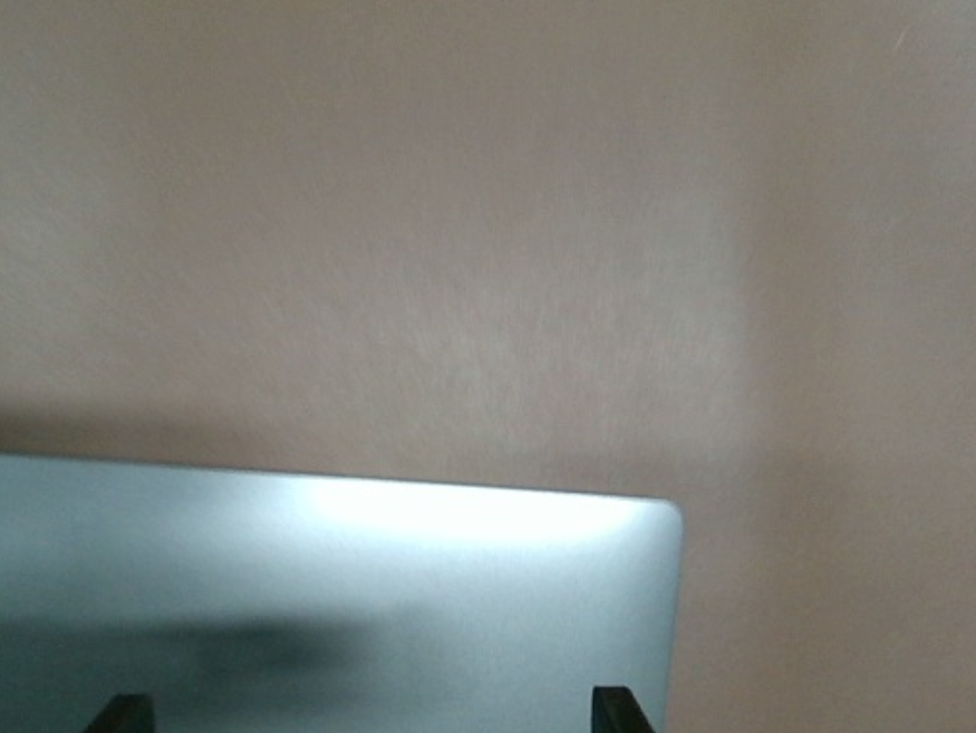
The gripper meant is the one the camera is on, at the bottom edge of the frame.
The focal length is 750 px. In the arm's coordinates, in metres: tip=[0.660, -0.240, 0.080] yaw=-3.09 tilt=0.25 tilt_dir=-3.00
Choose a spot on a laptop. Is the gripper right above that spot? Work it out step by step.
Laptop: pixel (380, 591)
Spot straight below the gripper: (333, 601)
Offset right in the image ≈ 0.016 m
Offset up in the image ≈ 0.002 m
Image right, in the arm's axes = (cos(yaw), sin(yaw)) = (cos(-3.09), sin(-3.09)) = (-0.999, -0.052)
Image up, in the arm's axes = (-sin(yaw), cos(yaw)) = (0.052, -0.999)
Move = offset right × image right + offset up × image up = 0.016 × (-0.999, -0.052) + 0.002 × (0.052, -0.999) = (-0.016, -0.003) m
New position = tip + move = (0.660, -0.240) + (-0.016, -0.003) = (0.644, -0.243) m
Distance to move = √((-0.016)² + (-0.003)²) = 0.016 m
Lined up (within 0.02 m)? 0.016 < 0.02, so yes
